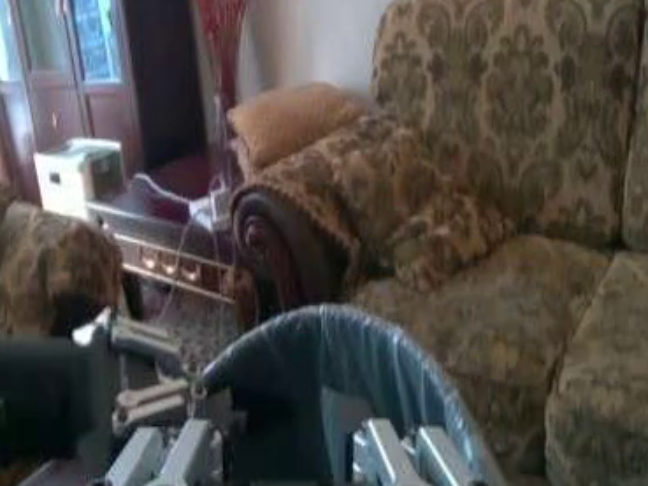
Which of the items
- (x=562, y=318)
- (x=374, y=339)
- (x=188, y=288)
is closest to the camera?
(x=374, y=339)

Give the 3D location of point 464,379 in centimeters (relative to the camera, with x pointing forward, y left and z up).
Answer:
(126.1, -28.8, -21.5)

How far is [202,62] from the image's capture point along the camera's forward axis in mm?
2841

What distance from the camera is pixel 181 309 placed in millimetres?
2351

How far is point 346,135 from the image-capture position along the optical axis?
1829mm

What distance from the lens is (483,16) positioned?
5.710 feet

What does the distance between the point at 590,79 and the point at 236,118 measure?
1.18 meters

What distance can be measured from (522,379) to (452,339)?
158 millimetres

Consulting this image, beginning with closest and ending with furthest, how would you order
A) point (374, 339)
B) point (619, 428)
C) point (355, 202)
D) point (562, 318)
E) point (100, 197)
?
point (374, 339) < point (619, 428) < point (562, 318) < point (355, 202) < point (100, 197)

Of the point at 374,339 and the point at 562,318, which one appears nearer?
the point at 374,339

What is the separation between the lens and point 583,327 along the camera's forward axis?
133.3 centimetres

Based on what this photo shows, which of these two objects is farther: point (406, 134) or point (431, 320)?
point (406, 134)

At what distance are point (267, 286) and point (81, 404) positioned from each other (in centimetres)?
135.6

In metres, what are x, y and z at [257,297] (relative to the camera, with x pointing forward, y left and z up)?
(1.713, 0.206, -0.121)

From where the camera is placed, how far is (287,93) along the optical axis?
216.9 centimetres

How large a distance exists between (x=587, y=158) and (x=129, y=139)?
1.94 m

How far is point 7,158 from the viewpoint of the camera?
11.314 feet

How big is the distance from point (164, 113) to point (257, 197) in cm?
134.0

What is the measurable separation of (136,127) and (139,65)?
0.21m

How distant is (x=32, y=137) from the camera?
3165 mm

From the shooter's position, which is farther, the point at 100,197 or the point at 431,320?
the point at 100,197

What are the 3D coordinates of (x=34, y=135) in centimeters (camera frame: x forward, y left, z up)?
(316.2, 171.5, 47.7)

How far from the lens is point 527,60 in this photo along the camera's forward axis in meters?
1.68
